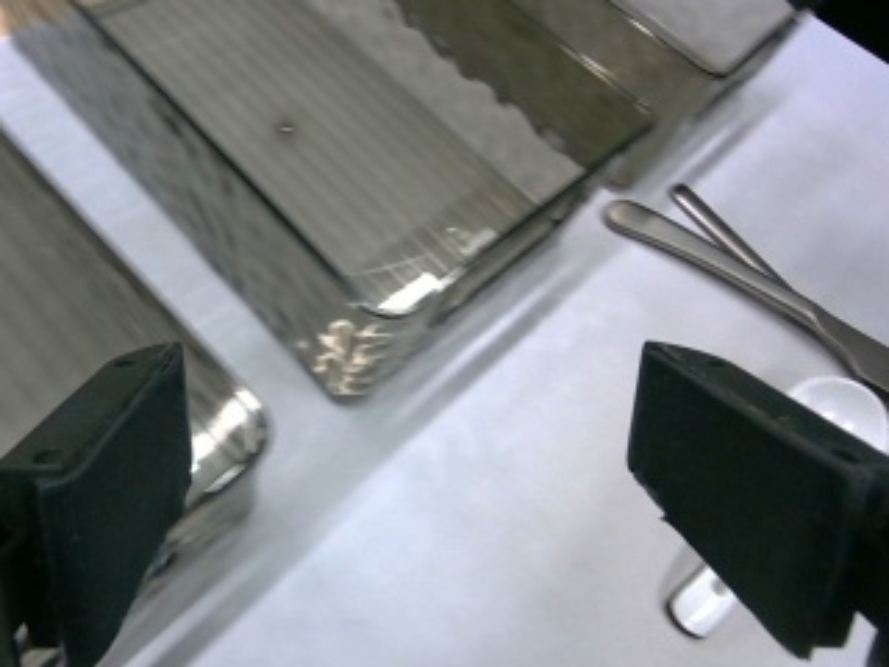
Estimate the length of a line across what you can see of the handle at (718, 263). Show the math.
Real span: about 11.3 cm
Opposite edges: (606, 207), (815, 312)
Span in pixels = sqrt((815 - 606)^2 + (312 - 207)^2) = 234 px
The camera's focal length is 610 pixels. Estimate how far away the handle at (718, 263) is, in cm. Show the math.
Depth = focal length * real span / span in pixels = 610 * 11.3 / 234 = 29.5 cm
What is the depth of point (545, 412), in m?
0.254
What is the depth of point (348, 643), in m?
0.202
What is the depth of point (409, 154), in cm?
30.5
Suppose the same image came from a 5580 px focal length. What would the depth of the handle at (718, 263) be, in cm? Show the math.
Depth = focal length * real span / span in pixels = 5580 * 11.3 / 234 = 269.5 cm
